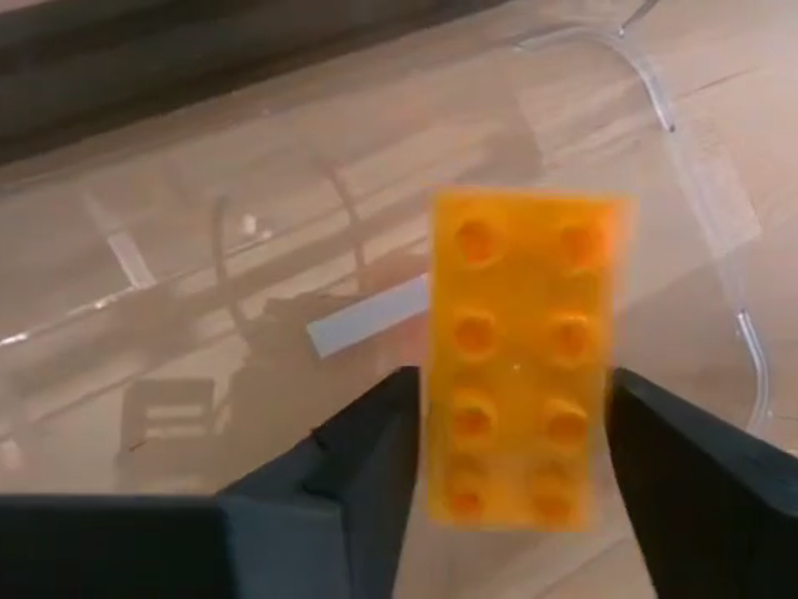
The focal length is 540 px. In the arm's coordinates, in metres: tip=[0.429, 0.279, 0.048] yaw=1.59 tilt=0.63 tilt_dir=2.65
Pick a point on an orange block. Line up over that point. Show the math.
Orange block: pixel (521, 356)
Where the gripper would land: (508, 398)
Gap right in the image ≈ -0.004 m
Gap up in the image ≈ 0.007 m
Image right, in the arm's axes = (cos(yaw), sin(yaw)) = (cos(1.59), sin(1.59)) = (-0.019, 1.000)
Image up, in the arm's axes = (-sin(yaw), cos(yaw)) = (-1.000, -0.019)
Move = gap right * image right + gap up * image up = -0.004 * (-0.019, 1.000) + 0.007 * (-1.000, -0.019) = (-0.007, -0.004) m
New position = tip + move = (0.429, 0.279) + (-0.007, -0.004) = (0.422, 0.275) m
Length of the move = sqrt((-0.007)^2 + (-0.004)^2) = 0.008 m
Already lined up (within 0.02 m)? 0.008 < 0.02, so yes
